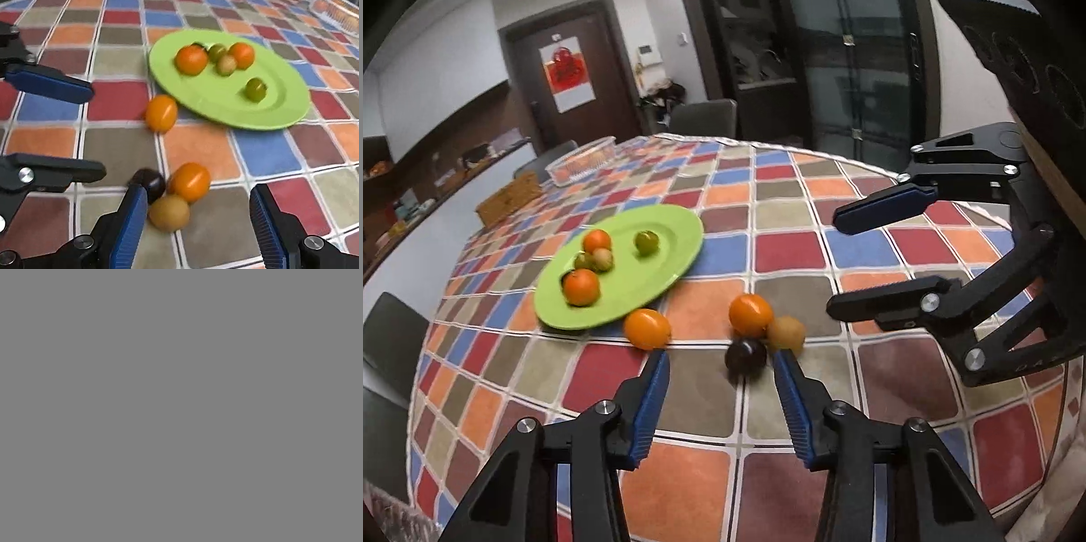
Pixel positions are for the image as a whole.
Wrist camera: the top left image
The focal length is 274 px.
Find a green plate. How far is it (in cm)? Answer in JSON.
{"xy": [283, 95], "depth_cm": 35.5}
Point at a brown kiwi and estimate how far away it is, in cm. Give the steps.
Pixel: (169, 213)
Endpoints: (158, 199), (181, 229)
Size in pixels = sqrt((181 - 158)^2 + (229 - 199)^2) = 38 px
Real size: about 2.7 cm
Depth = focal length * real size / size in pixels = 274 * 2.7 / 38 = 19.5 cm
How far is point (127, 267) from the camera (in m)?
0.085
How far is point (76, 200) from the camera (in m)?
0.194
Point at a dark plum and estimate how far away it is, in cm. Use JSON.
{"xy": [152, 181], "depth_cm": 20.2}
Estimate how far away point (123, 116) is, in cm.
27.4
